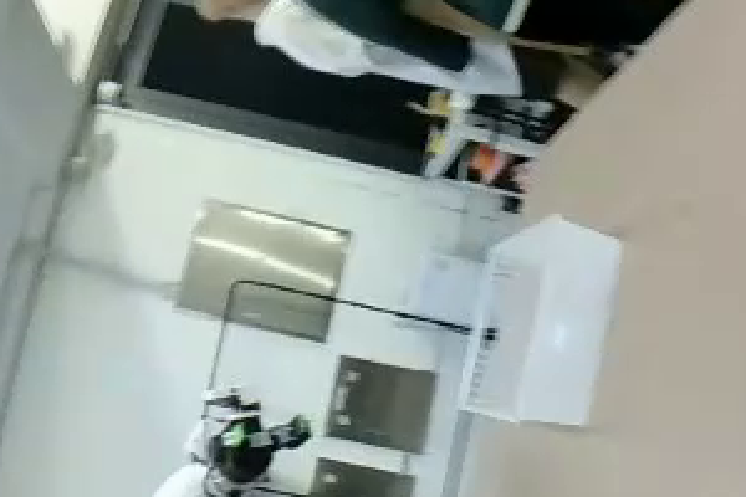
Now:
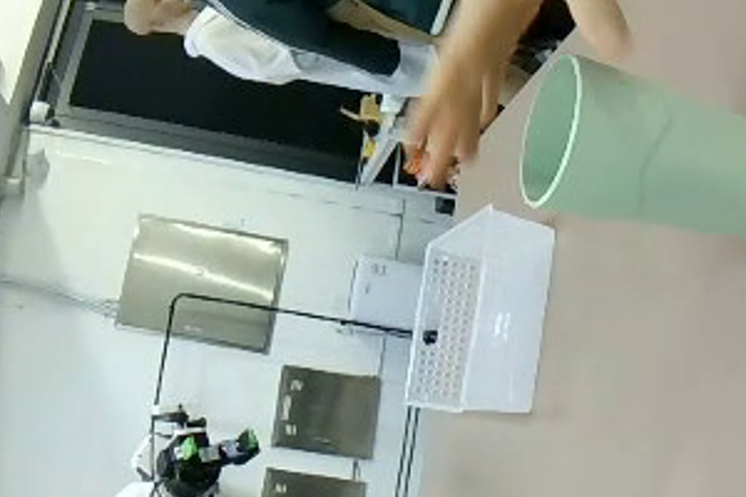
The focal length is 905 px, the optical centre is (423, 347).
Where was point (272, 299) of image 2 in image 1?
[331, 289]
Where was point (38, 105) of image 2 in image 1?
[107, 85]
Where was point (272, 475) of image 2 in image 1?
[322, 465]
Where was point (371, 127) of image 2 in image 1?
[440, 123]
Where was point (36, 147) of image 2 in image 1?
[103, 127]
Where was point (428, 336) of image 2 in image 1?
[488, 334]
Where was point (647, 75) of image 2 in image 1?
[720, 90]
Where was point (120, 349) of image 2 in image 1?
[178, 332]
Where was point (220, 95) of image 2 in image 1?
[290, 84]
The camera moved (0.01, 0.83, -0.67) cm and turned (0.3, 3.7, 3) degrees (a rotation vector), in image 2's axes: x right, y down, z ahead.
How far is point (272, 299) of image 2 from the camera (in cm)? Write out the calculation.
In image 1: (331, 289)
Lens distortion: small
Corrected for the turn = (331, 289) rotated by (-0.3, -3.7, -3) degrees = (269, 300)
Shift in x = 269 - 272 = -3 px, too small to triangulate
Depth by eye: about 441.0 cm
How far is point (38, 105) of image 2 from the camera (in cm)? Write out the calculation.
In image 1: (107, 85)
Lens distortion: too large to triangulate
Depth by eye: about 431.3 cm
